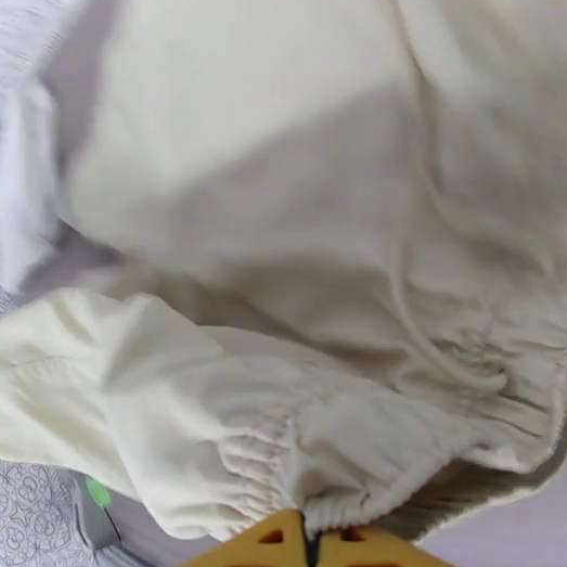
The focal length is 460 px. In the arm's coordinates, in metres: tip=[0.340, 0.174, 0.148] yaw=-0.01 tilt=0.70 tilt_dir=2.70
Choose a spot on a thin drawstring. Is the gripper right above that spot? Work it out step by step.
Thin drawstring: pixel (481, 383)
Where the gripper would land: (498, 372)
Gap right in the picture ≈ -0.005 m
Gap up in the picture ≈ -0.004 m
Picture right, in the arm's axes = (cos(yaw), sin(yaw)) = (cos(-0.01), sin(-0.01)) = (1.000, -0.010)
Picture up, in the arm's axes = (-sin(yaw), cos(yaw)) = (0.010, 1.000)
Move = gap right * picture right + gap up * picture up = -0.005 * (1.000, -0.010) + (-0.004) * (0.010, 1.000) = (-0.005, -0.004) m
New position = tip + move = (0.340, 0.174) + (-0.005, -0.004) = (0.335, 0.170) m
Distance to move = sqrt((-0.005)^2 + (-0.004)^2) = 0.006 m
Lined up (within 0.02 m)? 0.006 < 0.02, so yes
